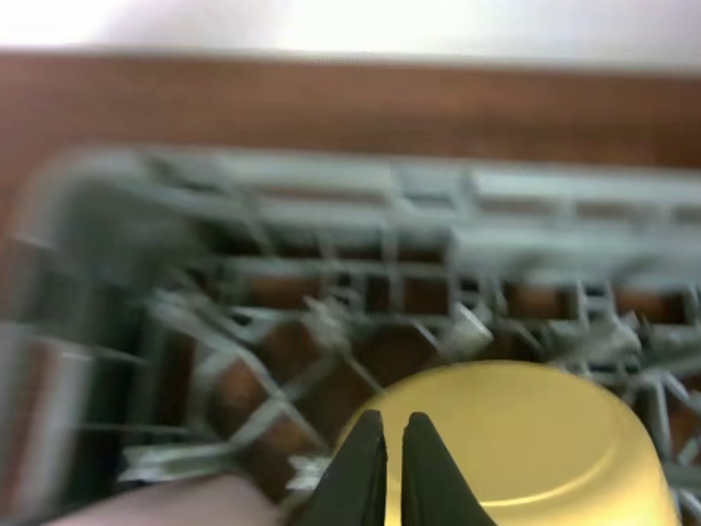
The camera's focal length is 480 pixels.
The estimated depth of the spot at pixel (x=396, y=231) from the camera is 22.8 cm.
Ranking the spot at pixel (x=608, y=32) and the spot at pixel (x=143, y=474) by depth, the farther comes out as the spot at pixel (x=608, y=32).
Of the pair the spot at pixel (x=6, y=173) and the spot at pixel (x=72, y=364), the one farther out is the spot at pixel (x=6, y=173).
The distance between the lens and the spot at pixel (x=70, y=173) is 19.3 cm.
